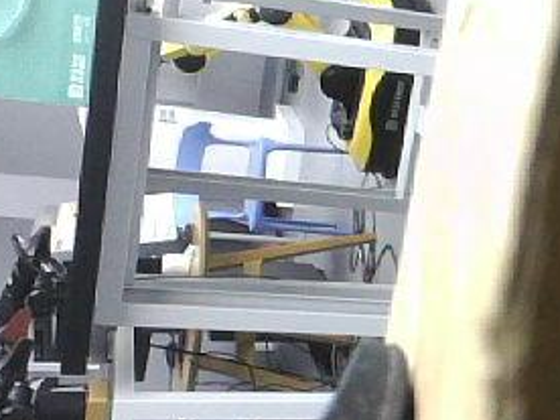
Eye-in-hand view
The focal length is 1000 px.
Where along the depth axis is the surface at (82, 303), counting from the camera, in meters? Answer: About 2.15 m
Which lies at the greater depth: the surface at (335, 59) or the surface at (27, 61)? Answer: The surface at (27, 61)
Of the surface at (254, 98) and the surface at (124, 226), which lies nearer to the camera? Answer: The surface at (124, 226)
